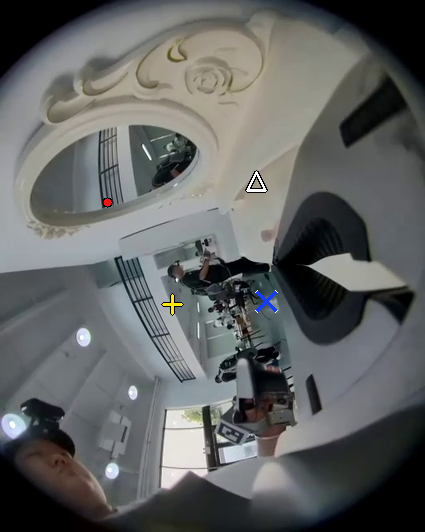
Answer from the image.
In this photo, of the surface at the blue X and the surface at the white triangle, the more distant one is the surface at the blue X.
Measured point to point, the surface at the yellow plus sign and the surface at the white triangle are 4.1 metres apart.
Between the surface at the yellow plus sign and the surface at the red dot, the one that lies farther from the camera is the surface at the yellow plus sign.
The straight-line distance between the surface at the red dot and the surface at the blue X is 2.8 metres.
